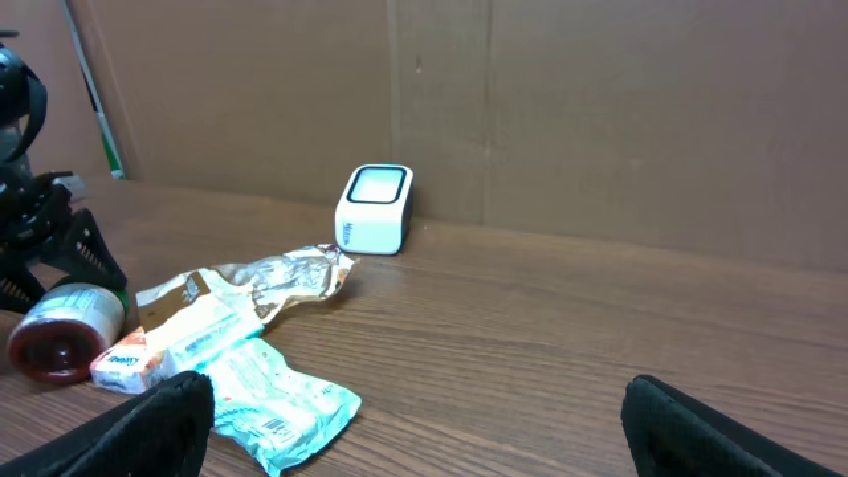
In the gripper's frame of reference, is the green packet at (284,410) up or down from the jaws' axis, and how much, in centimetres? Move the gripper 16.1 centimetres down.
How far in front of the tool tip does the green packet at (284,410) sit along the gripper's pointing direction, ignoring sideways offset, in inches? About 5.8 inches.
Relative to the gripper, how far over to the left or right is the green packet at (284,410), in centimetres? My estimate is 9.5 centimetres left.
